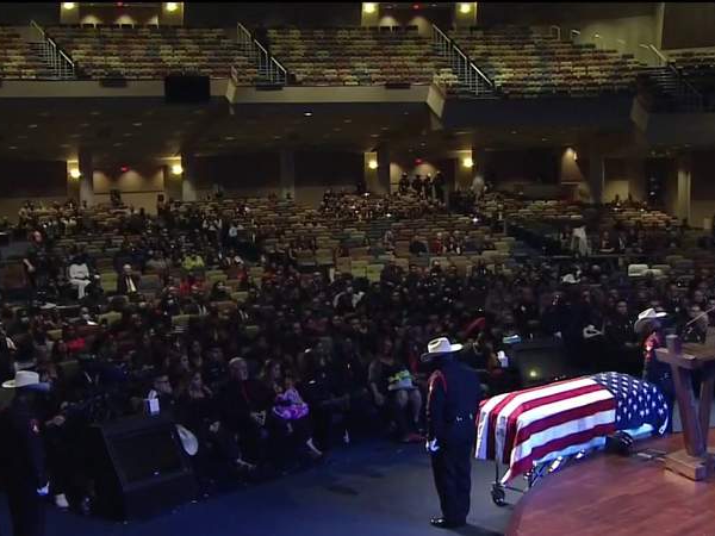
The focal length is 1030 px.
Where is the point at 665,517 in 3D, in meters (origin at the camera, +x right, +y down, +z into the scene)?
(2.05, 1.67, 6.97)

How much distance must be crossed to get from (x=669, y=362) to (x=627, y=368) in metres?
6.29

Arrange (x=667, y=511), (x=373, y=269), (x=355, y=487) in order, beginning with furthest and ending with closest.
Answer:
(x=373, y=269) → (x=355, y=487) → (x=667, y=511)

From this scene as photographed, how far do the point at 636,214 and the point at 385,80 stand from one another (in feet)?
26.7

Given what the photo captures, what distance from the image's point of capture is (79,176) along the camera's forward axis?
3218cm

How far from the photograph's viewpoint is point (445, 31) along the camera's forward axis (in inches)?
1384

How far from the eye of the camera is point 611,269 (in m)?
22.0

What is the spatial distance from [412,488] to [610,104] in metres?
21.3

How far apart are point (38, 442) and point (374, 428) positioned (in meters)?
4.64

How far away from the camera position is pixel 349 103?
28751 millimetres

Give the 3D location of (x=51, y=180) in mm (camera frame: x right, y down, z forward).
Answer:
(-10140, -2907, 33784)

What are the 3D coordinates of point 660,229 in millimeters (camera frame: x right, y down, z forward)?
(8015, -1025, 27619)

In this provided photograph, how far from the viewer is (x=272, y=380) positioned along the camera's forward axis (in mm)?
10394

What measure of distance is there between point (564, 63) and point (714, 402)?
20117mm

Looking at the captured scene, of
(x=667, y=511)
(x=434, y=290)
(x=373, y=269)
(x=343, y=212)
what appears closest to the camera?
(x=667, y=511)

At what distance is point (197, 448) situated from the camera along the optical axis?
30.8 ft

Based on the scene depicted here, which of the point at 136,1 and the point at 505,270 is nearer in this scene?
the point at 505,270

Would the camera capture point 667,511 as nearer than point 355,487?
Yes

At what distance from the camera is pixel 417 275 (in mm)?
19206

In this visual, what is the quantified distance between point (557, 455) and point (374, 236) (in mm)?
17781

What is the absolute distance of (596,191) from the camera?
32.7 m

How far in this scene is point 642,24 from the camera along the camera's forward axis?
3459 cm
